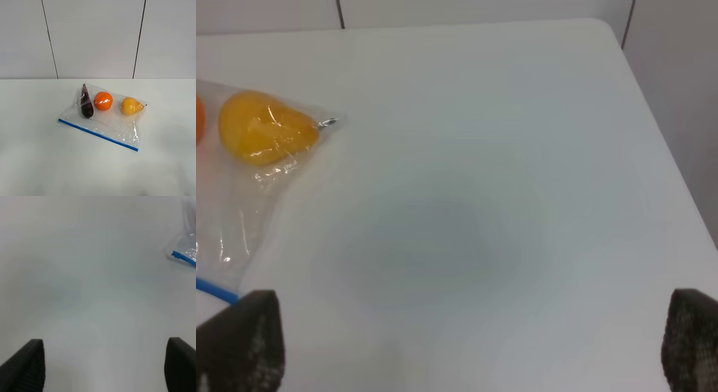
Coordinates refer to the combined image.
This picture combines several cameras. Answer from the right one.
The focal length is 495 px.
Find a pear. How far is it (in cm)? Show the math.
Location: (265, 127)
Edge pixels: (248, 162), (281, 101)
Apparent size = √((281 − 248)² + (162 − 101)²) = 69 px
True size ≈ 6.9 cm
Depth = focal length × true size / apparent size = 495 × 6.9 / 69 = 49.5 cm
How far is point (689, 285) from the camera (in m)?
0.394
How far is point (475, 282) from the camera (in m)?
0.395
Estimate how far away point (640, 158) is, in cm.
48.4
